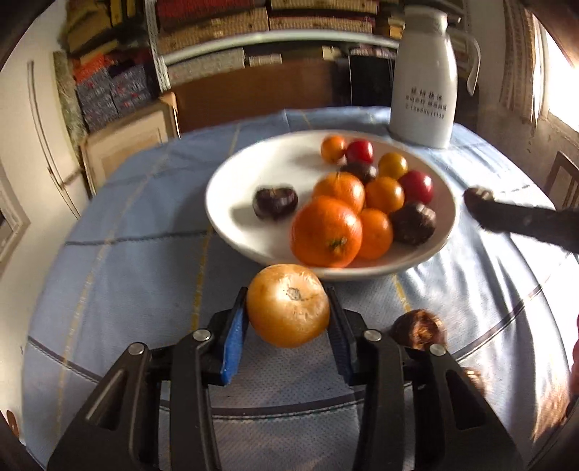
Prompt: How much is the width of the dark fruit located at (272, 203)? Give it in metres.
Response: 0.042m.

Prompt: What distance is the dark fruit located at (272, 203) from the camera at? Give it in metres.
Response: 0.197m.

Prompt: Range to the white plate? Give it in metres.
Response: 0.291m.

